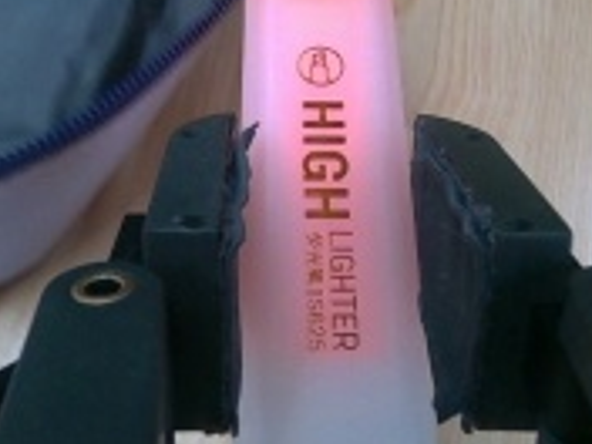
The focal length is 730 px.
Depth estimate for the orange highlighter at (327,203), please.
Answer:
about 99 millimeters
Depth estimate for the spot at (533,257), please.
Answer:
about 79 millimeters
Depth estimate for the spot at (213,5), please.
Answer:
about 145 millimeters
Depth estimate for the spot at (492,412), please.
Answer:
about 87 millimeters
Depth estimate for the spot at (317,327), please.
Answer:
about 93 millimeters
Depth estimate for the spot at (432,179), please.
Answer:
about 97 millimeters
